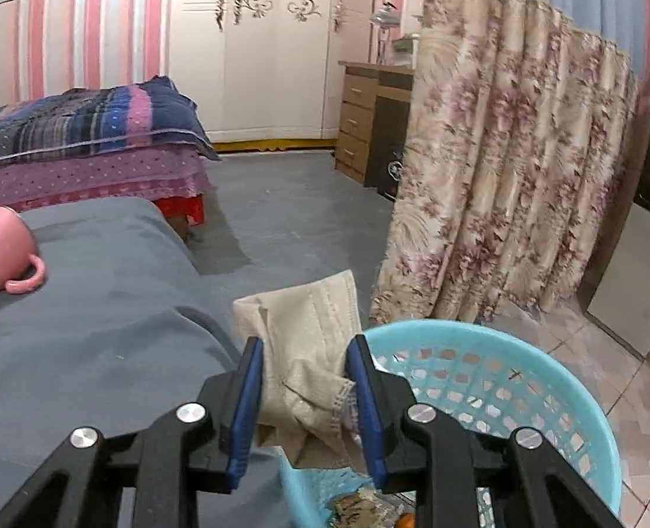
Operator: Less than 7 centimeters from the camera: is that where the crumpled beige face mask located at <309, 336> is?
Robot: no
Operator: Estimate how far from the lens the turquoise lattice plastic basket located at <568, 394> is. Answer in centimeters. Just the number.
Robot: 24.1
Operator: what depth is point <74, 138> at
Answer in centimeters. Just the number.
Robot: 91.8
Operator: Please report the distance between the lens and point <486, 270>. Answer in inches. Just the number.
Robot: 35.8
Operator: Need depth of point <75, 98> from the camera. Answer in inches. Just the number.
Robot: 59.7
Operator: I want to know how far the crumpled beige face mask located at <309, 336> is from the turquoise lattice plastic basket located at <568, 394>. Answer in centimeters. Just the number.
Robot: 25.7
